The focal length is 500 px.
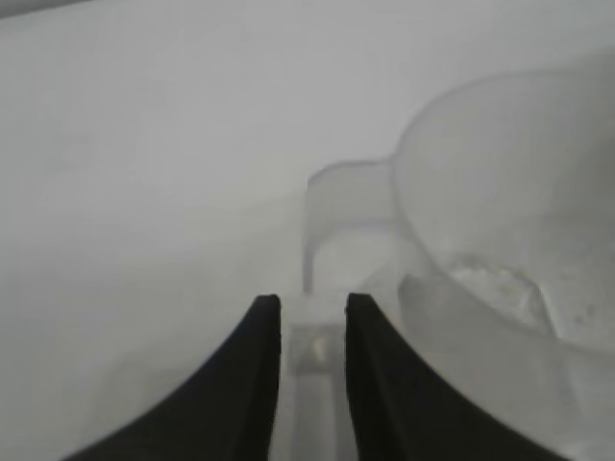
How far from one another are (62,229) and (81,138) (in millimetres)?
57

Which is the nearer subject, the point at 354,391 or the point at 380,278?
the point at 354,391

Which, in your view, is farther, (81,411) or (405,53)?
(405,53)

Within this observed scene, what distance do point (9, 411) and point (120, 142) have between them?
0.414 feet

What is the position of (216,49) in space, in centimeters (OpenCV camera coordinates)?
(-5.6, -9.7, 28.6)

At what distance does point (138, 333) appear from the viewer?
173mm

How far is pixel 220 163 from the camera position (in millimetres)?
225

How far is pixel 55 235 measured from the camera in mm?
203

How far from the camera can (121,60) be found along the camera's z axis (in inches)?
11.12

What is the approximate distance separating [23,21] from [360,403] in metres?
0.327

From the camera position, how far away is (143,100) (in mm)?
259

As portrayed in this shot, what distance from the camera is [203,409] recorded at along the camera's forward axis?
73 mm

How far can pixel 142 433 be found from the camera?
0.066 m

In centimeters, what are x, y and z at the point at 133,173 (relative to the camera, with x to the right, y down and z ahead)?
(-8.1, -2.0, 22.4)

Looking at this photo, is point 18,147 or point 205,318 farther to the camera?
point 18,147

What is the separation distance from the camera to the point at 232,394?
78 mm

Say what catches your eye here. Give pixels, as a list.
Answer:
- cup (500,221)

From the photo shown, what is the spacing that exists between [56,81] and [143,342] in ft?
0.577
